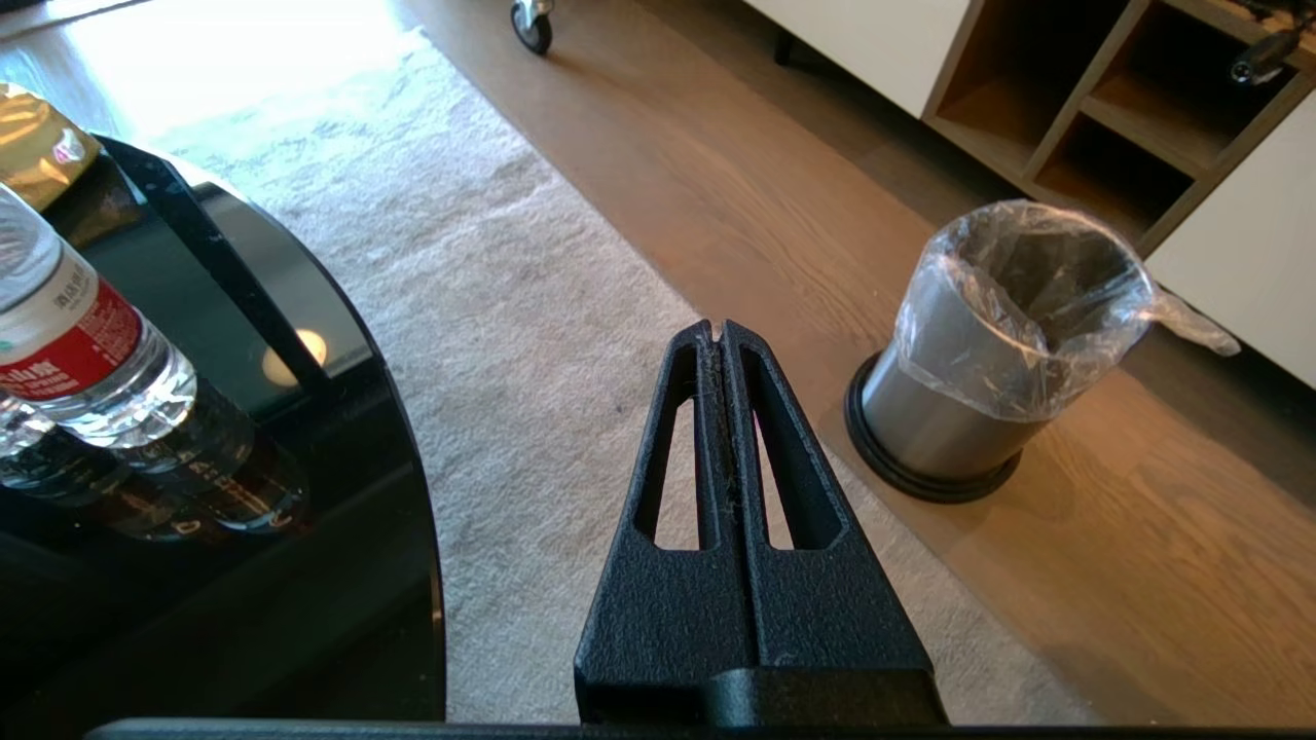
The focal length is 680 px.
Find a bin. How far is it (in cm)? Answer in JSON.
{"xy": [988, 360], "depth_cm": 59.8}
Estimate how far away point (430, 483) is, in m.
0.831
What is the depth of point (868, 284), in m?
1.032
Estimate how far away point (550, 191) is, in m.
1.106
